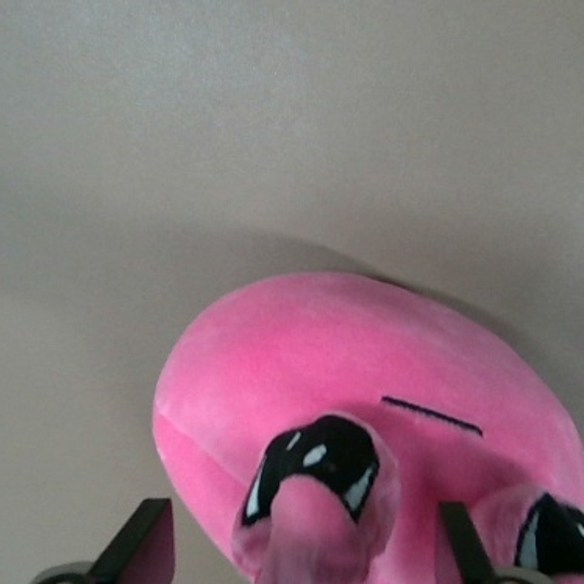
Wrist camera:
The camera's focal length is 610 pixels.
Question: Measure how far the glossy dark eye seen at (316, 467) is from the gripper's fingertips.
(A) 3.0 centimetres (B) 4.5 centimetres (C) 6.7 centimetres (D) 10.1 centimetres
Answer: A

